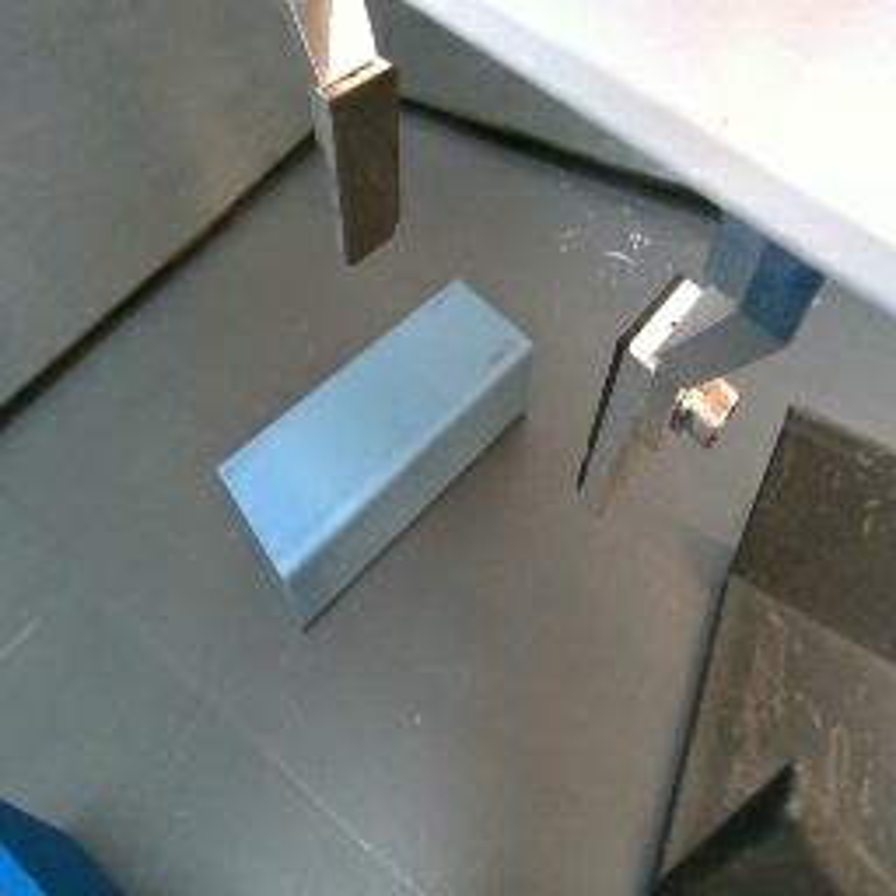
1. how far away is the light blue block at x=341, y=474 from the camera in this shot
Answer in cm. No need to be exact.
Estimated at 16 centimeters.
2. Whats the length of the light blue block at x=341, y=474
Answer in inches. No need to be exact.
4 inches, roughly.
